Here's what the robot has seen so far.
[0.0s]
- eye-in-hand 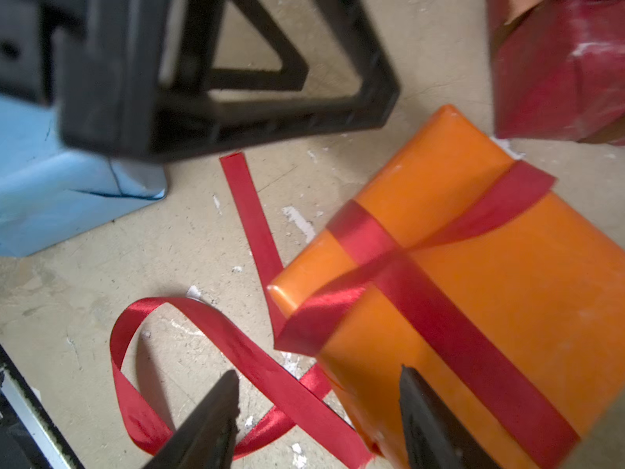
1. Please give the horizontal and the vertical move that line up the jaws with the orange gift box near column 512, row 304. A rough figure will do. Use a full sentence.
The in-plane displacement between the gripper axis and the orange gift box near column 512, row 304 amounts to 9 cm right and 1 cm up.
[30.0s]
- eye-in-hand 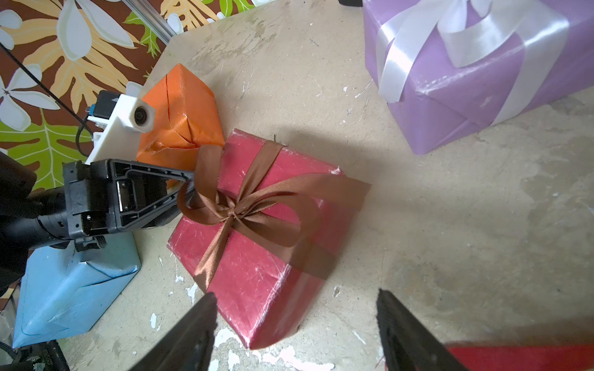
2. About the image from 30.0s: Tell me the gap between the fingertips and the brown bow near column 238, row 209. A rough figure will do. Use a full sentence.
From the fingertips, the distance to the brown bow near column 238, row 209 comes to 9 cm.
